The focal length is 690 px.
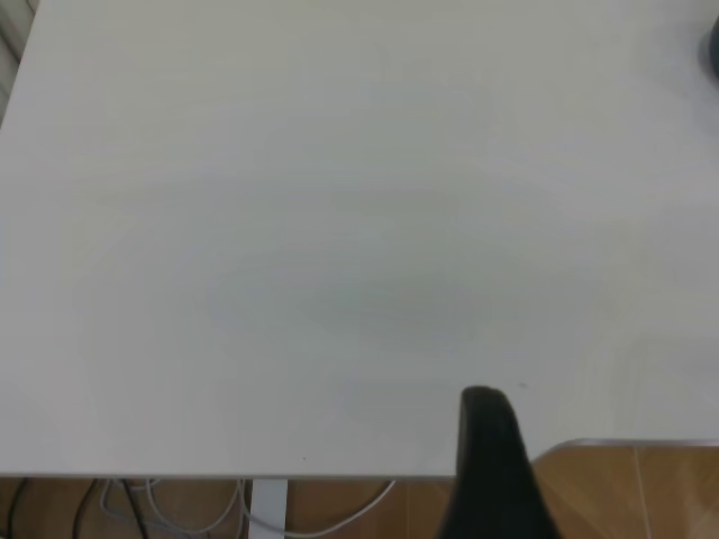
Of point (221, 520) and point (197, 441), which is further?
point (221, 520)

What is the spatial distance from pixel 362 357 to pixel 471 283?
9.6 centimetres

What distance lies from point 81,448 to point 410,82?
0.372m

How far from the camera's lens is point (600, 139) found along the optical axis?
0.542 meters

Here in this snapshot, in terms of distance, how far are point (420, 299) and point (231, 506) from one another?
2.876 ft

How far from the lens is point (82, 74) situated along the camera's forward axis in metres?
0.582

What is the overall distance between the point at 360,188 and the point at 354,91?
0.307ft

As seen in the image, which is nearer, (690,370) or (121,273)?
(690,370)

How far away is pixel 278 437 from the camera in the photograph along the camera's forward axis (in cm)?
44.9

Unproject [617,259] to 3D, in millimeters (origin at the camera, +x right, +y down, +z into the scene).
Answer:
(180, -13, 498)

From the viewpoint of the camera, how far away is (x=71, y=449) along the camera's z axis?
1.475 ft

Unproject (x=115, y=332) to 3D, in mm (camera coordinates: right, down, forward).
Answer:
(-176, 39, 483)

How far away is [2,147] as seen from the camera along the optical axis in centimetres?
55.2

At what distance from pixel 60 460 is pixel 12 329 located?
0.104 meters

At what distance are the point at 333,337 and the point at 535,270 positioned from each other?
0.503ft

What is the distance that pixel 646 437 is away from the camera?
44.4 centimetres

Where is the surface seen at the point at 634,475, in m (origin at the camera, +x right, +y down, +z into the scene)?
(0.464, 0.345, 1.208)

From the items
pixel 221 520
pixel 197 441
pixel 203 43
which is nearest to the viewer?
pixel 197 441

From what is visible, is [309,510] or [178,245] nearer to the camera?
[178,245]

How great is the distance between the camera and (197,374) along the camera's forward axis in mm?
469

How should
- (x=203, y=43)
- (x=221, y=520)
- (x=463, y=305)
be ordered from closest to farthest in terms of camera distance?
1. (x=463, y=305)
2. (x=203, y=43)
3. (x=221, y=520)

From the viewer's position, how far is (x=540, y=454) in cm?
44.3

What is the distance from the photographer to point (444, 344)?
1.553 feet
